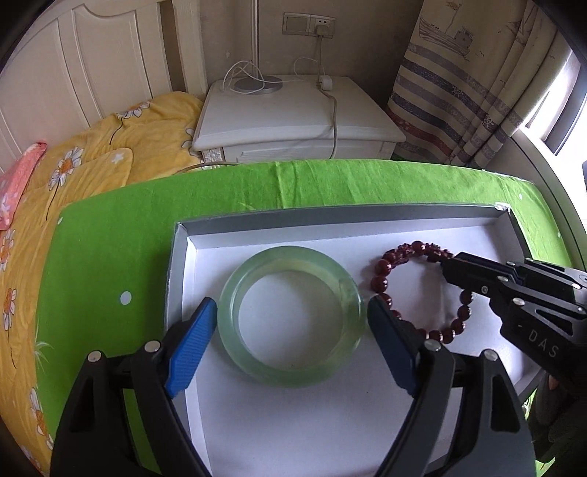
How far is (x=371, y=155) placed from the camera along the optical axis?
0.551m

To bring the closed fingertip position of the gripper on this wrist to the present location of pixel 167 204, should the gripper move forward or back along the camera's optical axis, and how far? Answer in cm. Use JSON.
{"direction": "forward", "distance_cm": 3.1}

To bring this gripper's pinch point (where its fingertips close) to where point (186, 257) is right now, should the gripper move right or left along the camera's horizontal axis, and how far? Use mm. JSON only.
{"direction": "left", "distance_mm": 63}

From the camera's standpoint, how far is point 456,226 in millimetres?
163

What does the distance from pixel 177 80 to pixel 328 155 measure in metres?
0.592

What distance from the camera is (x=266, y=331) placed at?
12.1 centimetres

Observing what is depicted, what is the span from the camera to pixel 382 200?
177 millimetres

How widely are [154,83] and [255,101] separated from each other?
0.406m

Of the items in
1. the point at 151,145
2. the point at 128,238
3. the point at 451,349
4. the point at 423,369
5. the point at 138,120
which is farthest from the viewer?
the point at 138,120

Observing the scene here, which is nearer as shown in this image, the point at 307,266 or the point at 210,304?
the point at 210,304

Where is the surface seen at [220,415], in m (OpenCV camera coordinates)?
(-0.040, 0.096, 0.093)

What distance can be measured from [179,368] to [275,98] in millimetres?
643

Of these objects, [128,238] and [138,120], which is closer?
[128,238]

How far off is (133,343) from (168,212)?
10.2cm

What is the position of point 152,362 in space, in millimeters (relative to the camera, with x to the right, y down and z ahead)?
(-50, 43, 61)

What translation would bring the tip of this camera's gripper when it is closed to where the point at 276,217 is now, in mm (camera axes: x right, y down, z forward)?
(-9, -49, 0)

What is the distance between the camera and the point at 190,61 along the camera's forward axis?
1.608ft

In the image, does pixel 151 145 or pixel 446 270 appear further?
pixel 151 145

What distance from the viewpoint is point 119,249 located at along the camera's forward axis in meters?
0.140

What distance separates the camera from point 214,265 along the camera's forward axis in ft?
0.442

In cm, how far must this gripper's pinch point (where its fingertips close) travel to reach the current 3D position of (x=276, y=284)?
1.4

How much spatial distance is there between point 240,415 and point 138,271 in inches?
4.57

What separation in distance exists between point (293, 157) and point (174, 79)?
0.541 m

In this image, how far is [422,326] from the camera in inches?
4.91

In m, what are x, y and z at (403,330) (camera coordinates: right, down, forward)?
(0.046, 0.037, 0.081)

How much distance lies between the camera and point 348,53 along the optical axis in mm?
592

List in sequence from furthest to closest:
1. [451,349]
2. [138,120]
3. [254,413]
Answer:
[138,120] → [451,349] → [254,413]
